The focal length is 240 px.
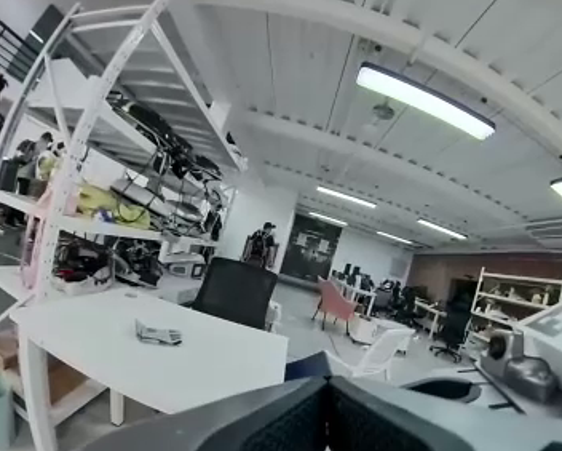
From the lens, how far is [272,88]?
9.124ft

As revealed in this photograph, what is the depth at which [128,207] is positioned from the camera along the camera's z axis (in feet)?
4.168

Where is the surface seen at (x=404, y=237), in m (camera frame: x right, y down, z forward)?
(2.558, 0.207, 4.582)

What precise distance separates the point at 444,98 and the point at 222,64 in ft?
7.105

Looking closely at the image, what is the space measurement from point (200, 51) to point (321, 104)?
4.724 feet

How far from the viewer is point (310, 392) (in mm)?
85

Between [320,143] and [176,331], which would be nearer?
[176,331]

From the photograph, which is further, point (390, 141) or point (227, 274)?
point (390, 141)

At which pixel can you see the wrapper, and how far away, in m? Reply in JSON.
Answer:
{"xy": [158, 333], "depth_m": 0.701}

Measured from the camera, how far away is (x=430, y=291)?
4520 millimetres

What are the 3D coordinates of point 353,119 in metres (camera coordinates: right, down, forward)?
(0.850, -1.321, 2.781)

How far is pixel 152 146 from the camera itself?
45.84 inches

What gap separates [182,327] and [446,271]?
5230mm

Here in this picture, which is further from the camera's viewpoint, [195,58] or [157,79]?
[195,58]

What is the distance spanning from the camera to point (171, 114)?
1759 mm

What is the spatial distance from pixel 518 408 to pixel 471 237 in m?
5.246

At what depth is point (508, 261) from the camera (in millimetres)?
3293

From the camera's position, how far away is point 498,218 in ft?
9.918
